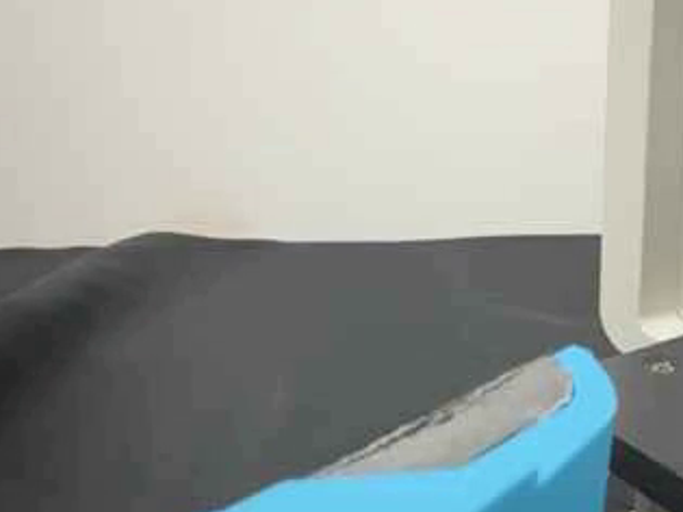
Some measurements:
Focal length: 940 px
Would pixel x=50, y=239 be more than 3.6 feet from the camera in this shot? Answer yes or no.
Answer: Yes.
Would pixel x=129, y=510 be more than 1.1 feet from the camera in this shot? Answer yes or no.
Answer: Yes.
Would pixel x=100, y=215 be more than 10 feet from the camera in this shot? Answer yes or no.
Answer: No.
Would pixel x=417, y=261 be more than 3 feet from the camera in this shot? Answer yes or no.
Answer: Yes.
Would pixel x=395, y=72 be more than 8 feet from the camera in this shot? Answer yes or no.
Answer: No.
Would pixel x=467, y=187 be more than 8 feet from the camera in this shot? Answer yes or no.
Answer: No.
